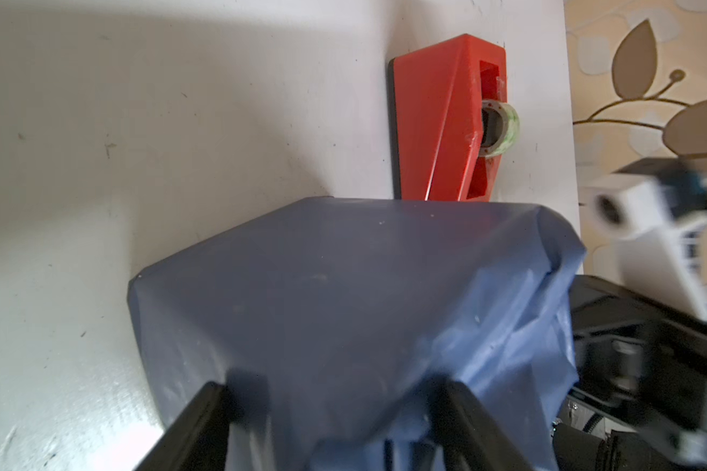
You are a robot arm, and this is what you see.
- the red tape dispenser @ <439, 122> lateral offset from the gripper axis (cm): right by 7.3
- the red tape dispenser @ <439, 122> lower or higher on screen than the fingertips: higher
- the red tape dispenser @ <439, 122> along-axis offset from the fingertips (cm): 18.0
